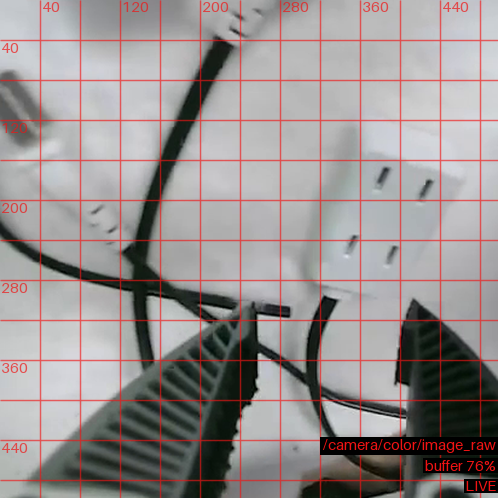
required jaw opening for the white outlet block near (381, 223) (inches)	1.3
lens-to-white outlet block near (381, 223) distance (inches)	6.1
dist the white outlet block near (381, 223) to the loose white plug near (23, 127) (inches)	3.8
